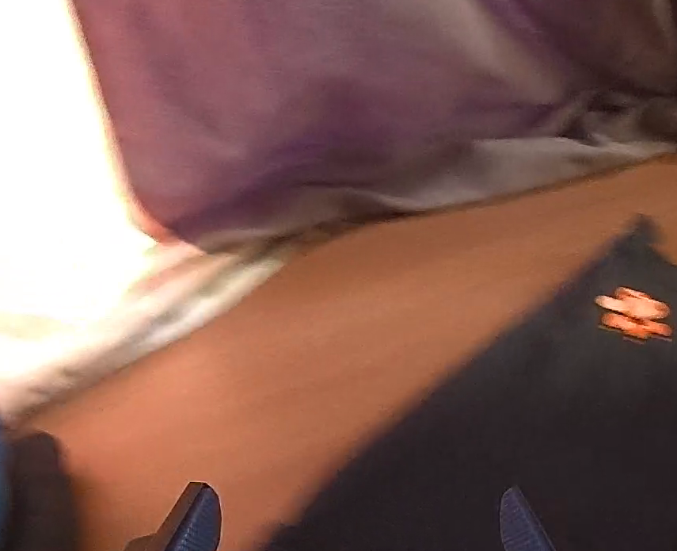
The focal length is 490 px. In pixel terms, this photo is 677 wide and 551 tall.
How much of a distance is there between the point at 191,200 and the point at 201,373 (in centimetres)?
13.0

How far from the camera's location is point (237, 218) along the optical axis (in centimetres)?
37.7

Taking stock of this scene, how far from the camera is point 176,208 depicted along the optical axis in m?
0.36

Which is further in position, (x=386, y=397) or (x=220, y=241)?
(x=220, y=241)

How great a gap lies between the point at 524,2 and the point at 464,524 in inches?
15.47

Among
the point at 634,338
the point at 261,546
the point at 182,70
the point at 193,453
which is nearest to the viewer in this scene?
the point at 261,546

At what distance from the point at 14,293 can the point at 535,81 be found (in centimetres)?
47.7

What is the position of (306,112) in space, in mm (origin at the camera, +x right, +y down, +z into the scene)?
(-22, -109, 315)

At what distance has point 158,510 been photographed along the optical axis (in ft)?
0.77

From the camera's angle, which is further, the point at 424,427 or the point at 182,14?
the point at 182,14

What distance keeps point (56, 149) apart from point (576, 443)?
0.38 metres

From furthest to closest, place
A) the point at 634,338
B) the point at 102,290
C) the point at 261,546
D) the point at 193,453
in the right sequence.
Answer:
the point at 102,290, the point at 193,453, the point at 634,338, the point at 261,546

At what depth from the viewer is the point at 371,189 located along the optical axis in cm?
39.5

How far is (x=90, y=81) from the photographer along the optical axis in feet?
0.99

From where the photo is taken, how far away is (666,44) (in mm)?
324

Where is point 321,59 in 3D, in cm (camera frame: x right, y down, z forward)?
(-1.2, -13.5, 28.4)

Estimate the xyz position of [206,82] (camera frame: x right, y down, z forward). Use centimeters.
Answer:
(-8.6, -12.9, 29.6)

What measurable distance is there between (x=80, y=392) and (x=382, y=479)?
25.7 centimetres

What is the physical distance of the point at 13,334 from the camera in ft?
1.13

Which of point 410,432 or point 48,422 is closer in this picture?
point 410,432

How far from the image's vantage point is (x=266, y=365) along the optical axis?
0.30 metres

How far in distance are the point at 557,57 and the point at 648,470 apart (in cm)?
36.1

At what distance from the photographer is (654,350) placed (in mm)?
218
